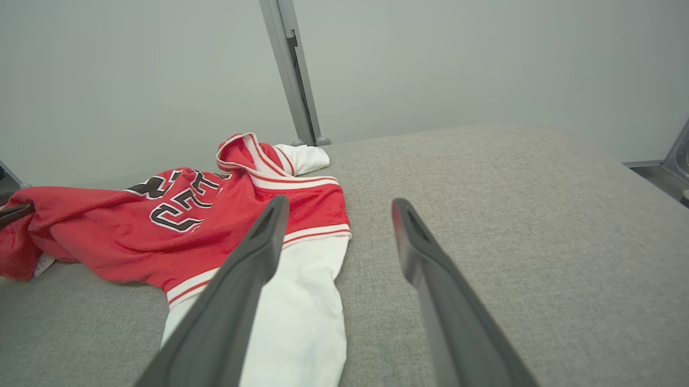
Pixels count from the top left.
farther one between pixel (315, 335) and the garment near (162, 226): The garment near (162, 226)
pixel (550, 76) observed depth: 592 mm
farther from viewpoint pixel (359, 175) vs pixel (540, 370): Pixel (359, 175)
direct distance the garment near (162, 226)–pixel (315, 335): 181 mm
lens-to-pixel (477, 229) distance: 231 mm
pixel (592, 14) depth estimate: 512 mm
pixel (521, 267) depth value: 197 mm
